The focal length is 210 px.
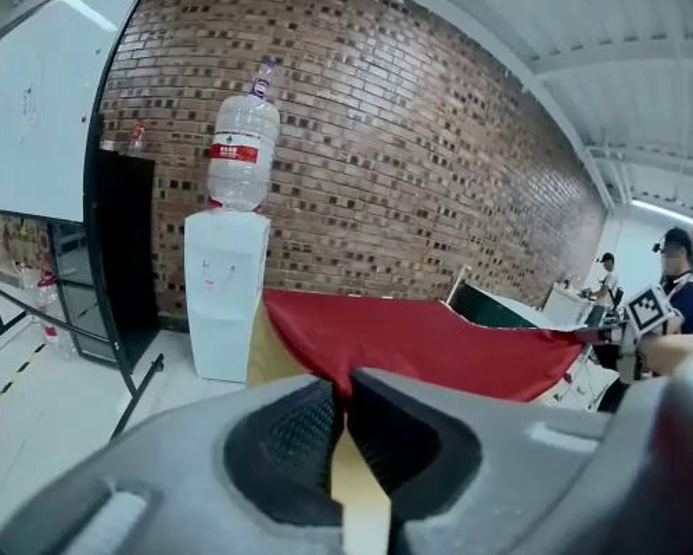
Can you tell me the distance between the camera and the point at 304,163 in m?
1.011

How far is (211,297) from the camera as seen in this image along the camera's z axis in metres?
0.778

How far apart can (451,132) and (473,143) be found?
21.8 centimetres

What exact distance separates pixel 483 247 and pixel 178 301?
2.297 m

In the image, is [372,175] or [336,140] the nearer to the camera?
[336,140]

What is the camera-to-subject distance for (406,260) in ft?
4.655

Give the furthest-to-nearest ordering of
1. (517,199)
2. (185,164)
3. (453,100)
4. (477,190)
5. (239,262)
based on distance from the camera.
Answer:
1. (517,199)
2. (477,190)
3. (453,100)
4. (185,164)
5. (239,262)

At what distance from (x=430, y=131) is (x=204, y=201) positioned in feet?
4.545

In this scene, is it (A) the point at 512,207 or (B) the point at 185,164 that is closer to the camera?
(B) the point at 185,164

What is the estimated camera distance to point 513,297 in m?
2.019

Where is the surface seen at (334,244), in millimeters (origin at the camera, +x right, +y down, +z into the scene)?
(-71, -195, 1240)

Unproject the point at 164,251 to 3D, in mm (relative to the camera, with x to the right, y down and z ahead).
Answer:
(-1049, -142, 980)

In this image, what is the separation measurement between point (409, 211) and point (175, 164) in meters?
1.383

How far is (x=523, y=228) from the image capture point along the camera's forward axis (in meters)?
1.649

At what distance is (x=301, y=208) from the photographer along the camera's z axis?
43.50 inches

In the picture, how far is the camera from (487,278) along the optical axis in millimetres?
1743

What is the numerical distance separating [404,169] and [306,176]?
58.2 centimetres

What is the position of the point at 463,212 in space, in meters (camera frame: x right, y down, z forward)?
(0.865, -0.474, 1.391)

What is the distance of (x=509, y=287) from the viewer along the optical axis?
1920 mm

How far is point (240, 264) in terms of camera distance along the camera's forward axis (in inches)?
29.75

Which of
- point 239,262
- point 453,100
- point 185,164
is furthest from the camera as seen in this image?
point 453,100

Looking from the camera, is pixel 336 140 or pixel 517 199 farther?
pixel 517 199

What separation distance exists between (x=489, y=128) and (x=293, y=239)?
163.3 centimetres
